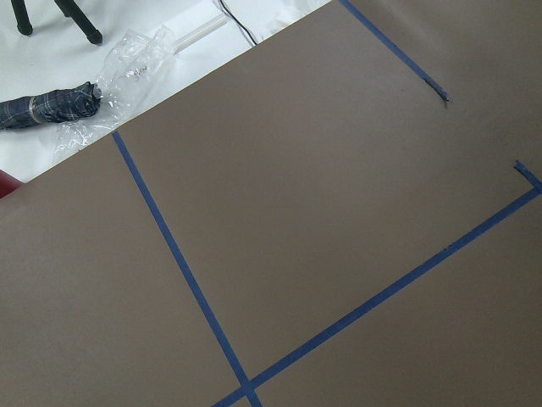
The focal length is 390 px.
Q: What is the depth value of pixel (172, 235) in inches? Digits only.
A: 19.8
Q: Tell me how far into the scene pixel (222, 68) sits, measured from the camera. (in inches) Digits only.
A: 23.4
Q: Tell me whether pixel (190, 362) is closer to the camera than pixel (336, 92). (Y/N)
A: Y
